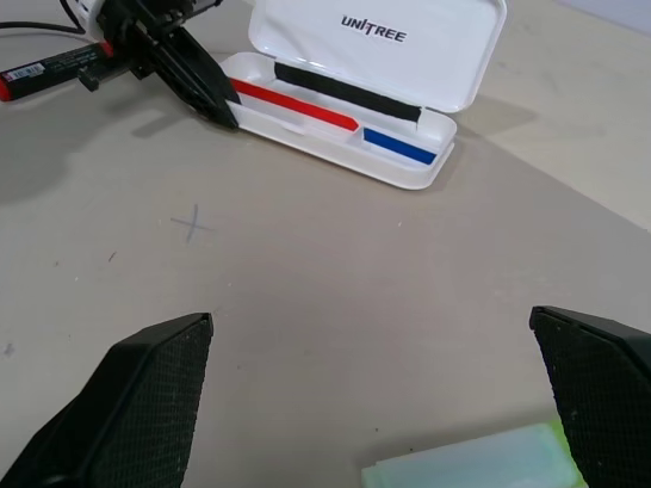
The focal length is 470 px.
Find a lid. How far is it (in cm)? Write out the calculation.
Position in the image: (420, 53)
Edges: (271, 56), (490, 56)
Span in the image = 490 − 271 = 219 px
Real span ≈ 17.9 cm
Depth = focal length × real span / span in the image = 470 × 17.9 / 219 = 38.4 cm
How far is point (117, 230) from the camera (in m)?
0.274
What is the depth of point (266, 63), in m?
0.404
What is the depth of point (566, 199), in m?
0.349
